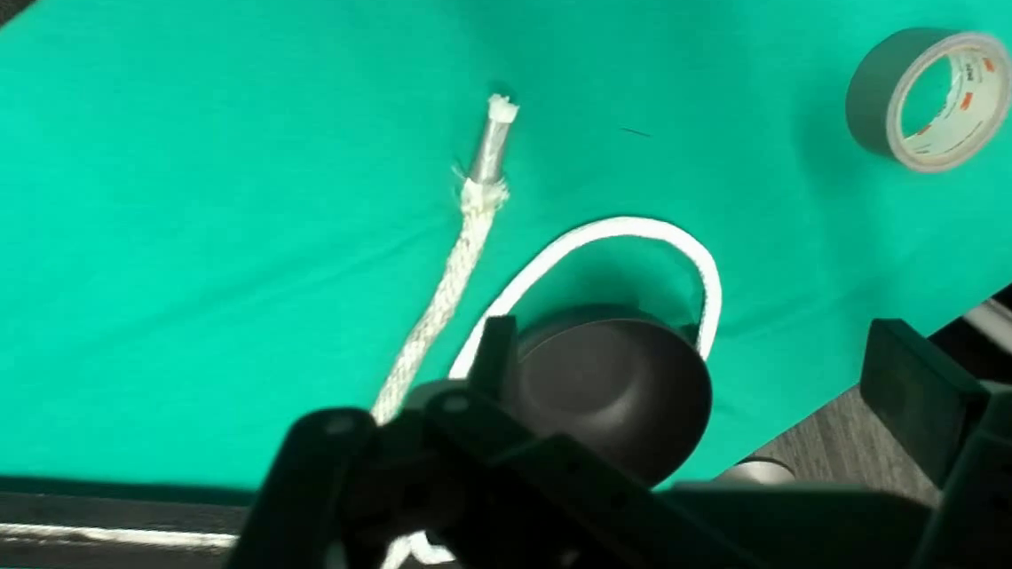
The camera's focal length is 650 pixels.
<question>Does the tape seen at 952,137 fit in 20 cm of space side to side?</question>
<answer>yes</answer>
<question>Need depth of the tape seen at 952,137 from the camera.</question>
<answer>19.1 in</answer>
